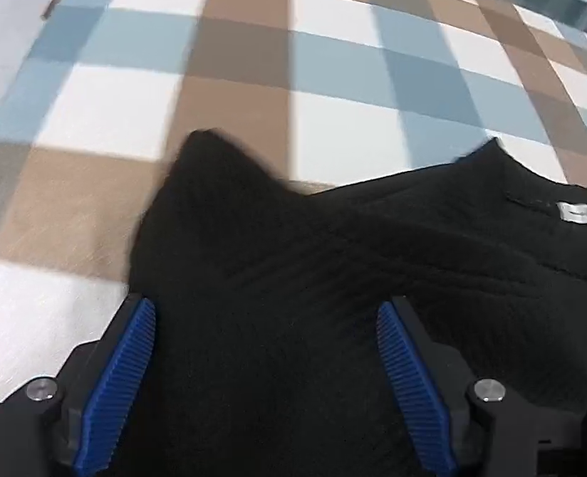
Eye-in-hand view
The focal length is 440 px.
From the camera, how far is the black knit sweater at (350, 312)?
Roughly 180 millimetres from the viewpoint.
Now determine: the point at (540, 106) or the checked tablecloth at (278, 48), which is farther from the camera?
Looks like the point at (540, 106).
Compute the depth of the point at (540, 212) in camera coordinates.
Looks like 252 millimetres.
